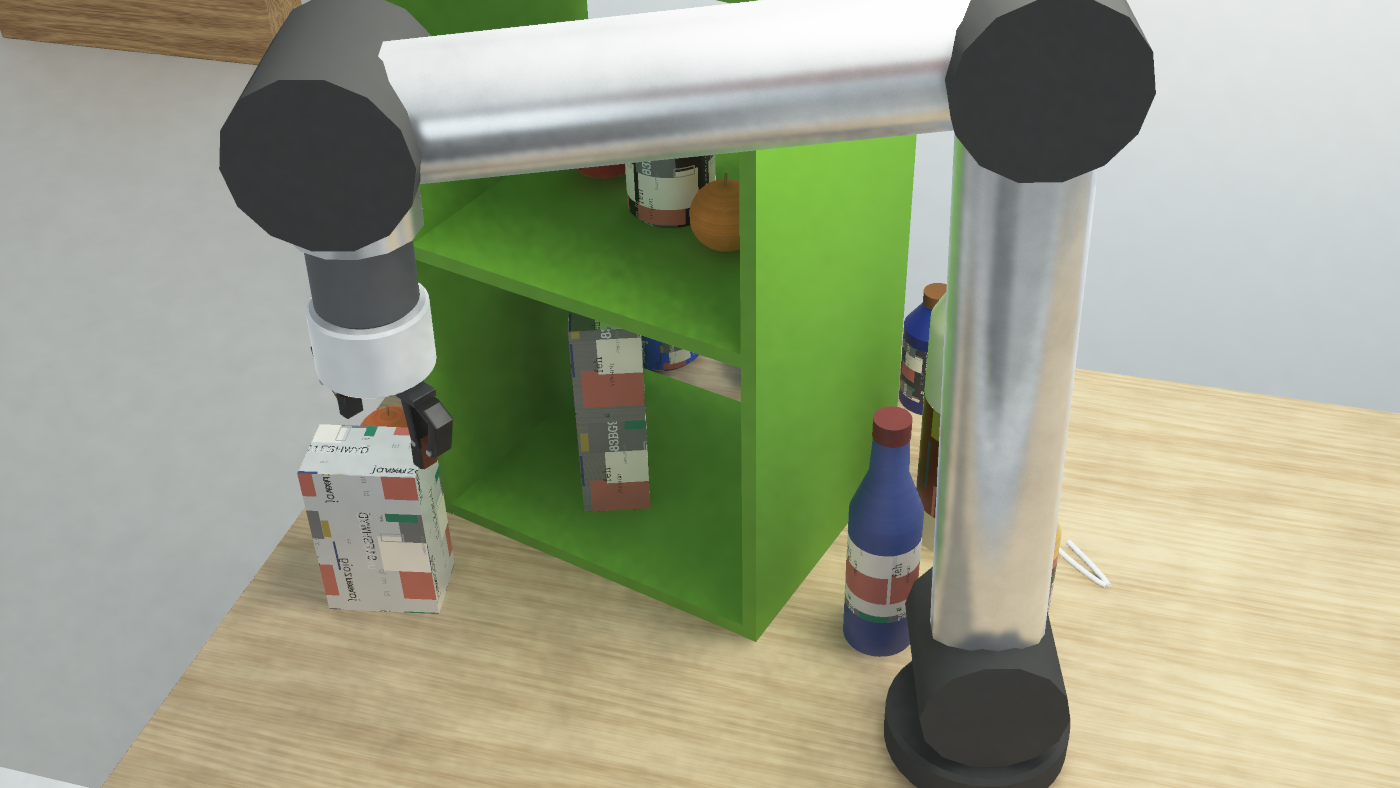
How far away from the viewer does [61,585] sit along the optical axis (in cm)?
251.9

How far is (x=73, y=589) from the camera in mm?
2511

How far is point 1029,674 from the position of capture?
1071mm

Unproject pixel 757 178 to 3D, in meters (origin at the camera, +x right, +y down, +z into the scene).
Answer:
(0.039, -0.145, 1.022)

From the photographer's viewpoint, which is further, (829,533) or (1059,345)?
(829,533)

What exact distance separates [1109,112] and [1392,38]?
1018 millimetres

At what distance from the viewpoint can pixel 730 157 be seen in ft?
4.456

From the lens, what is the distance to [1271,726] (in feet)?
3.954

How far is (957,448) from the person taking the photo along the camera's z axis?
0.992 m

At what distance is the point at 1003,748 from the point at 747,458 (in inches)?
11.32

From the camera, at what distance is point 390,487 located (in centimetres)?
123.9

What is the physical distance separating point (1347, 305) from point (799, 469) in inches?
36.71

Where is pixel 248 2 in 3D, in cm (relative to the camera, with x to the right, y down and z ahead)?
(-119.2, -103.4, 400.6)

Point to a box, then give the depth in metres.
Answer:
(609, 414), 1.340 metres

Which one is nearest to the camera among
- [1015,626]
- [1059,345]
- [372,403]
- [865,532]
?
[1059,345]

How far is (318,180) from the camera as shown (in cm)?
83.9

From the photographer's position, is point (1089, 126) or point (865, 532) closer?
point (1089, 126)

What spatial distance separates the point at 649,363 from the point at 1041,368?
0.709 meters
